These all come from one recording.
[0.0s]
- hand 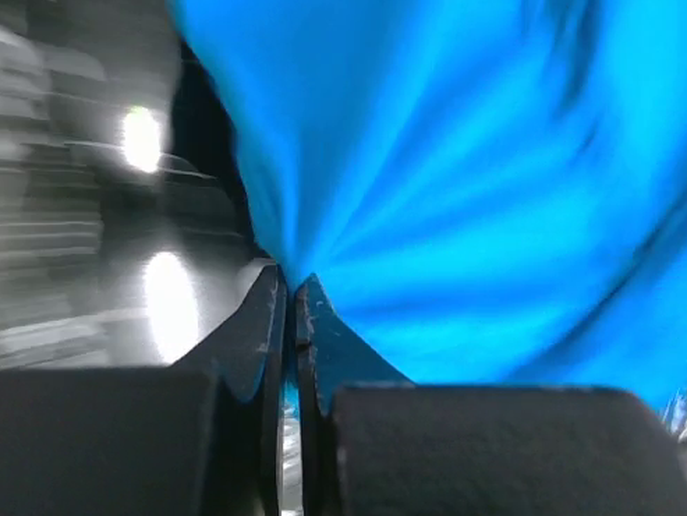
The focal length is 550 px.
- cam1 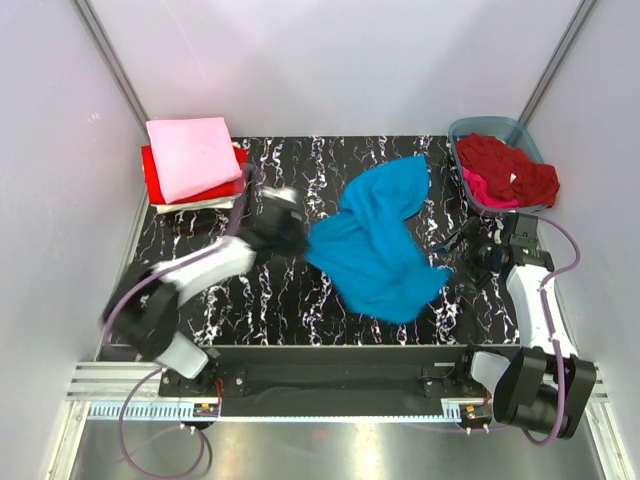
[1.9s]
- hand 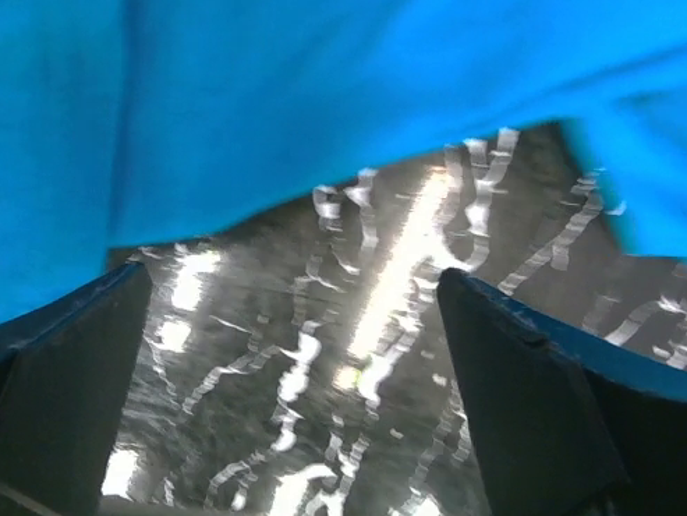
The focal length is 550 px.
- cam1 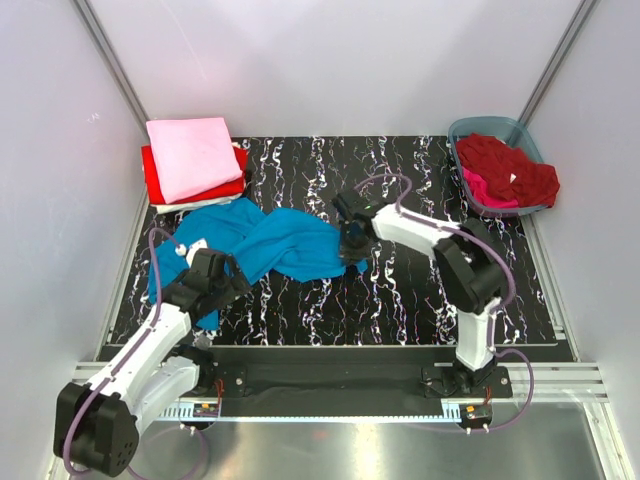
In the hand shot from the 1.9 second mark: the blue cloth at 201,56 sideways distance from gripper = Left: 1.1 in
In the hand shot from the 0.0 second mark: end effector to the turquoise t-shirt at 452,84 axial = 4.2 in
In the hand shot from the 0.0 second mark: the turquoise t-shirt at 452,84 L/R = Right
